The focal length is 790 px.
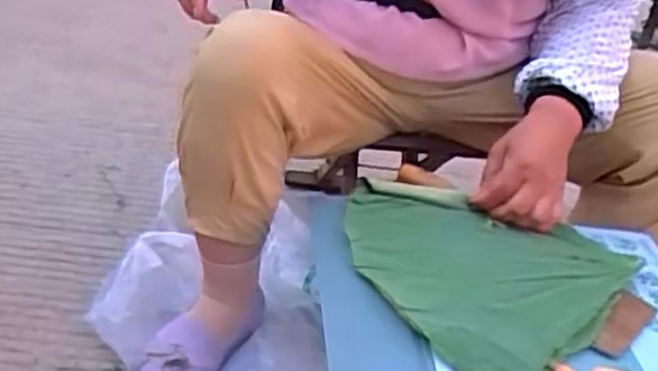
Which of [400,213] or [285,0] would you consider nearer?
[400,213]

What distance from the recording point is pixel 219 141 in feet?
2.90

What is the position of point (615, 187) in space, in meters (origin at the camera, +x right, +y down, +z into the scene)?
(0.360, -0.001, 1.073)

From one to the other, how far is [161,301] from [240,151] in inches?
13.31

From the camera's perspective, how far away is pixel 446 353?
76.3 cm

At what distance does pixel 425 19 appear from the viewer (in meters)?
1.06

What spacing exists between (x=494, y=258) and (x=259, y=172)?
27.2cm

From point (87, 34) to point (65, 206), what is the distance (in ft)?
1.92

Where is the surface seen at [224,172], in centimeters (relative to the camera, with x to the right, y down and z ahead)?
(-12.2, -1.5, 90.9)

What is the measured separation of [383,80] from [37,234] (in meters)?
0.58

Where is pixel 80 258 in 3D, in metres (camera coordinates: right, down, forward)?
(-0.374, 0.110, 1.162)

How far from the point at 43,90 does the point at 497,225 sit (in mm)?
1003

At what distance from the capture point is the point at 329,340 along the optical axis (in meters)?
0.79

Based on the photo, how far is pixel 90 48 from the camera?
166.7cm

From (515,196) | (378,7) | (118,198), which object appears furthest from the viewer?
(118,198)

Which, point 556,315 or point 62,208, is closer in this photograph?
point 556,315

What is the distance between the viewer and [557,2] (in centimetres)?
107.7

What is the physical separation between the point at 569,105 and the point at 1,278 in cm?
79.2

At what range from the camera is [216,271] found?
1042 mm

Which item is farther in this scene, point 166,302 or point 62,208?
point 62,208

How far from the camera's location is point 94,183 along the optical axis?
4.317 feet

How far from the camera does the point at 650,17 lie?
2188 mm

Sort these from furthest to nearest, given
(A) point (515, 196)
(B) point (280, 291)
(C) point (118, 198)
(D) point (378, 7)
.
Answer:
(C) point (118, 198) → (B) point (280, 291) → (D) point (378, 7) → (A) point (515, 196)
